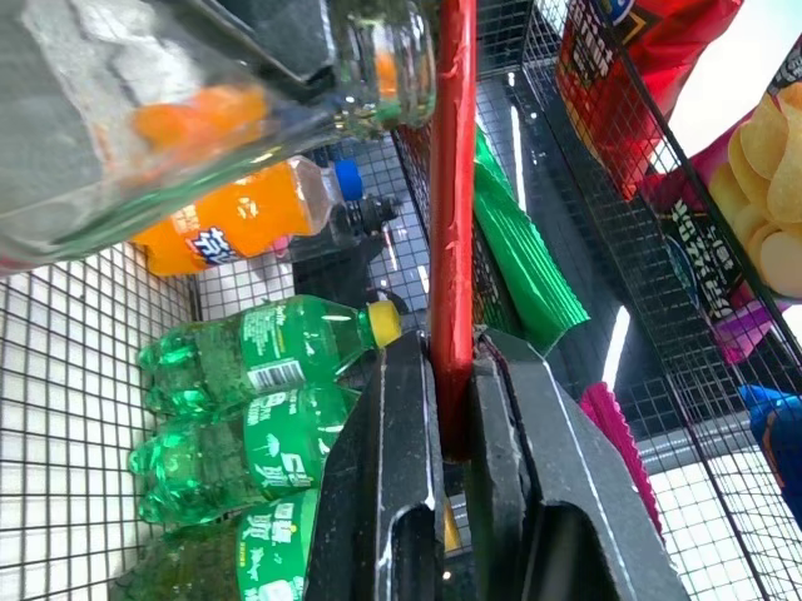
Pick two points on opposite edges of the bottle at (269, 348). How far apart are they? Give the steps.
Real size: about 15.9 cm
Edges: (150, 377), (398, 318)
Size in the image = sqrt((398 - 150)^2 + (377 - 318)^2) = 255 px
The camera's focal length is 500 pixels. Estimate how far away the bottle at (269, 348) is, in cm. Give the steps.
Distance = focal length * real size / size in the image = 500 * 15.9 / 255 = 31.2 cm
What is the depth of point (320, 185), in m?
0.346
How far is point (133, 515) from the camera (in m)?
0.259
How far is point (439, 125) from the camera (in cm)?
8.2
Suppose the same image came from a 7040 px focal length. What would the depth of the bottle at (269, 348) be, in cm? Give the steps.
Distance = focal length * real size / size in the image = 7040 * 15.9 / 255 = 439.0 cm
